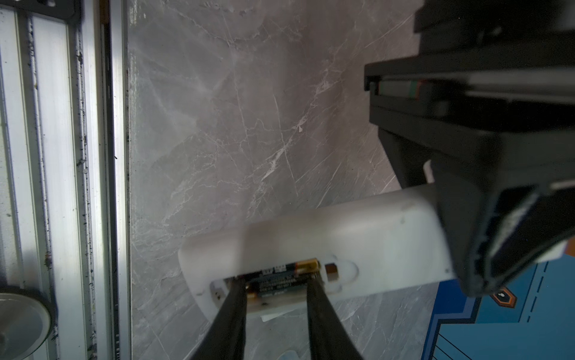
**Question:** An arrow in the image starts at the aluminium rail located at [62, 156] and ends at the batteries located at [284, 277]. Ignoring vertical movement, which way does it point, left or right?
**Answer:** right

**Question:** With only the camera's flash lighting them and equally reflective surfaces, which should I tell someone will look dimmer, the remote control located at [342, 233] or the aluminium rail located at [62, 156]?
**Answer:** the aluminium rail

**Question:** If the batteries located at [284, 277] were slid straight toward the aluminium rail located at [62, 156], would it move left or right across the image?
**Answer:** left

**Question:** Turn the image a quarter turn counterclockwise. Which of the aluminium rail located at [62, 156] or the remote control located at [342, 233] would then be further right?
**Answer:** the remote control

